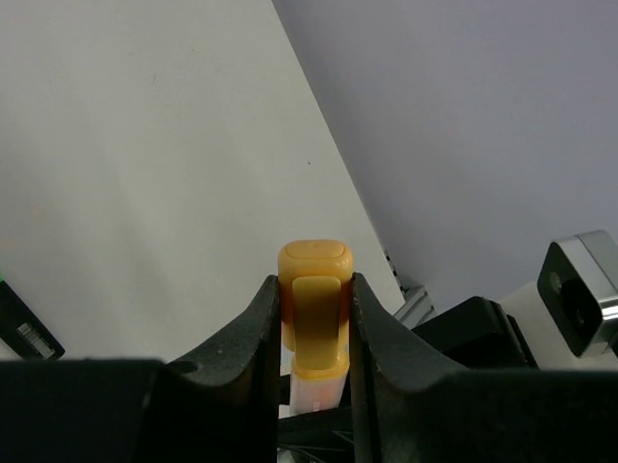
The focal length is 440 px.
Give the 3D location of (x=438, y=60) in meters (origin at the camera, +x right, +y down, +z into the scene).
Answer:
(0.196, -0.260, 0.652)

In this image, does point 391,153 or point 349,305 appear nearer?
point 349,305

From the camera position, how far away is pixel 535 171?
2.034 ft

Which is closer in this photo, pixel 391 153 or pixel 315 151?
pixel 315 151

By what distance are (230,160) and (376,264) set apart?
0.30 m

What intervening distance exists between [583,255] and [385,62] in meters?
0.59

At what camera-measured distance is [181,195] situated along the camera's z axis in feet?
1.58

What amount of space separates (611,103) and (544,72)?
0.09 m

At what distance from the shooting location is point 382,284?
0.71 m

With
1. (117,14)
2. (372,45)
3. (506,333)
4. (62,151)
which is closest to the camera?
(506,333)

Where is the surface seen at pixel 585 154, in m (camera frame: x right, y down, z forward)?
(0.377, -0.105, 0.577)

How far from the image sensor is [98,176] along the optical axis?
0.42 m

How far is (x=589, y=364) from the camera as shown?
0.602 ft

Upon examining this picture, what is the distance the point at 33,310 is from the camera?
351 mm

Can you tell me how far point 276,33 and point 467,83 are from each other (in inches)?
12.24

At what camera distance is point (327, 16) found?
73.5cm

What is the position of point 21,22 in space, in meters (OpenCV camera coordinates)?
(-0.270, -0.196, 0.410)

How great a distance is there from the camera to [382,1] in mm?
674

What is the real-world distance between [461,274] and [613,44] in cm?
39.1

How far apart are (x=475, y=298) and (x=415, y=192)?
54.8cm

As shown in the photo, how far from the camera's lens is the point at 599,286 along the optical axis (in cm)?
16.9

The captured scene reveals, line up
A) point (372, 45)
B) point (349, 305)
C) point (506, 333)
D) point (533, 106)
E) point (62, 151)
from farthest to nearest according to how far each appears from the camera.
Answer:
point (372, 45)
point (533, 106)
point (62, 151)
point (506, 333)
point (349, 305)

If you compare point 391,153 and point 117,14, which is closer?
point 117,14
